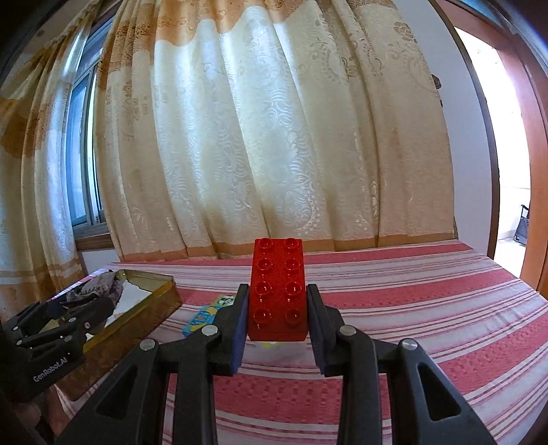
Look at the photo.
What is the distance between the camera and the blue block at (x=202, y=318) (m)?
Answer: Its depth is about 0.248m.
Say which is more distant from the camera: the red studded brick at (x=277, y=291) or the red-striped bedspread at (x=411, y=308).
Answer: That would be the red-striped bedspread.
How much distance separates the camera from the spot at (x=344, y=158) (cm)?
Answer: 43.7cm.
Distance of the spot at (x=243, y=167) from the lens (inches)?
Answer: Roughly 18.3in from the viewpoint.
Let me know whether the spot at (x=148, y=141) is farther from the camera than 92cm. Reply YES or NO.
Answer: NO
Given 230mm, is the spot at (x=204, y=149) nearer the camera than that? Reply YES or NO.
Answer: NO
